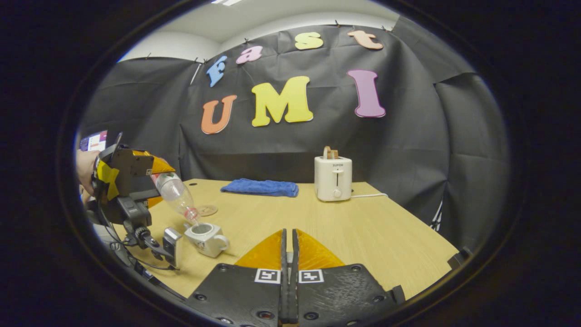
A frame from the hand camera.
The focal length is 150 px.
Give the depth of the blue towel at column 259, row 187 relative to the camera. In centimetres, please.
63.8cm
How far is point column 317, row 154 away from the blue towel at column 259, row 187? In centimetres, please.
32.8cm
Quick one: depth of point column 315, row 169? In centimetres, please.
62.6cm
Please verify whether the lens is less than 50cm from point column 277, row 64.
no
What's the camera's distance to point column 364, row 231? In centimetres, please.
27.2cm
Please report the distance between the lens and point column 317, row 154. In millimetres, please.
701mm
